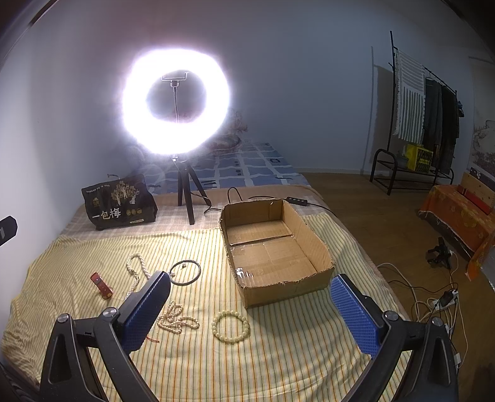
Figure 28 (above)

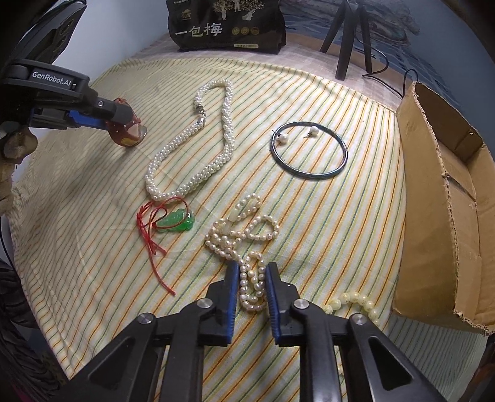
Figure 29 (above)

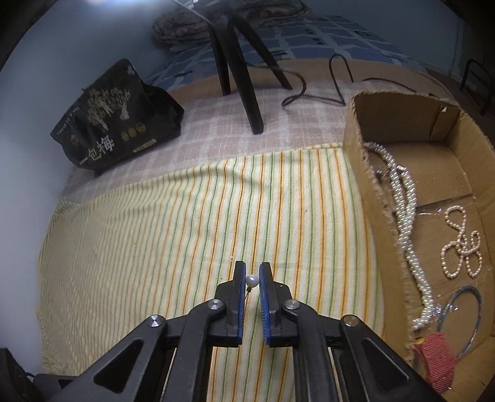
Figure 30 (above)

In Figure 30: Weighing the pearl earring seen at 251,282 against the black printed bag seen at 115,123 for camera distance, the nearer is the pearl earring.
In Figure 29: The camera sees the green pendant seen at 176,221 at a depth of 14 centimeters.
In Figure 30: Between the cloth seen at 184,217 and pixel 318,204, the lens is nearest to pixel 318,204.
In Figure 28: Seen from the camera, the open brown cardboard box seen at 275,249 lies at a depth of 42 centimeters.
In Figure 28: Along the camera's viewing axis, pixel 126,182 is 48 centimeters out.
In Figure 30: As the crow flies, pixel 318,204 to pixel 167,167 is 19 centimeters.
